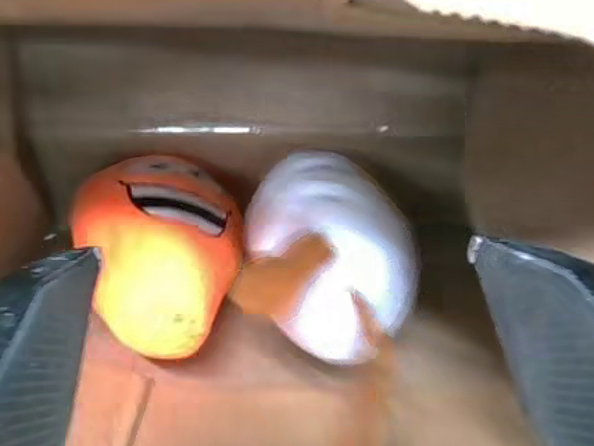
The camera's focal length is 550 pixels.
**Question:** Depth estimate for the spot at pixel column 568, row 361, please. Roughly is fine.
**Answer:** ~8 cm

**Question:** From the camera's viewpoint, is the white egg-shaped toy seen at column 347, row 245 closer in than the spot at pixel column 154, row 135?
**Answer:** yes

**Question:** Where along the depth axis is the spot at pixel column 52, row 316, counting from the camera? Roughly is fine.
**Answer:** ~7 cm

